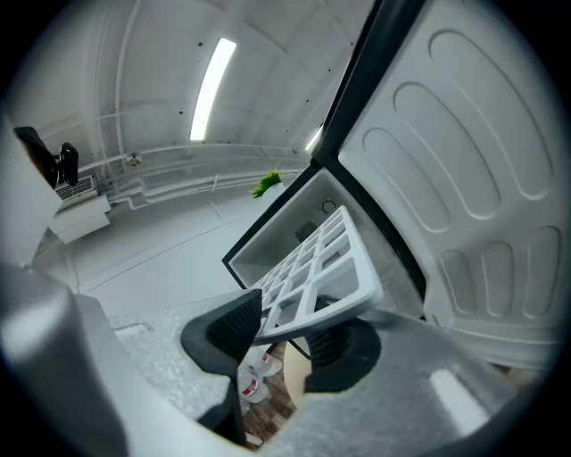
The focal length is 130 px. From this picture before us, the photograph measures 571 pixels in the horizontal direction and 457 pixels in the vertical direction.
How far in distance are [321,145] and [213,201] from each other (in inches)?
111.77

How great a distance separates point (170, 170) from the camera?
1.714 m

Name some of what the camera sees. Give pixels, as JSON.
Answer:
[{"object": "fridge", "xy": [298, 219]}, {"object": "shelf", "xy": [361, 289]}, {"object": "door", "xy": [465, 161]}]

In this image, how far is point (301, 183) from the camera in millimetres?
268

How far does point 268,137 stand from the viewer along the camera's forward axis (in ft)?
10.889

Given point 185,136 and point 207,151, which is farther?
point 207,151

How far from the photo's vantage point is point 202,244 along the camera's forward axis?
6.485 feet

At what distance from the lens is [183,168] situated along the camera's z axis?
6.194 ft

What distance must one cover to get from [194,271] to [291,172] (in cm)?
367.1

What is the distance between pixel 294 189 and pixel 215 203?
8.882 feet

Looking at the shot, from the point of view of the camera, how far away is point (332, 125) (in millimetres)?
132

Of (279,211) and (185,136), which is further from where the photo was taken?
(185,136)

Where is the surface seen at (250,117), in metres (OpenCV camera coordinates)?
(-0.788, -2.436, 2.430)

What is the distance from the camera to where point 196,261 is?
1783 mm

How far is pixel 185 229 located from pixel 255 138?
9.101 feet

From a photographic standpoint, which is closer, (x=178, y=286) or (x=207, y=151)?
(x=178, y=286)

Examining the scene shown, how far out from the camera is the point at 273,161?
158.23 inches

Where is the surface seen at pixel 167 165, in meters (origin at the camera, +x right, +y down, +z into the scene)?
(-1.933, -1.008, 1.648)
